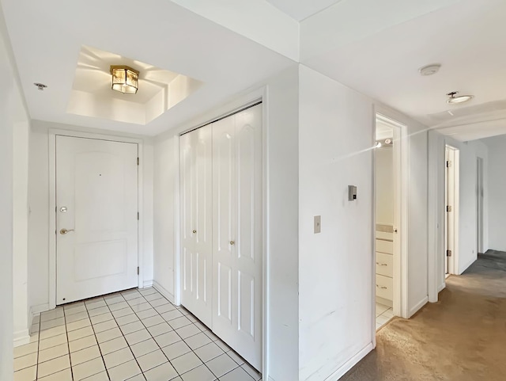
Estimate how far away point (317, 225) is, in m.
1.68
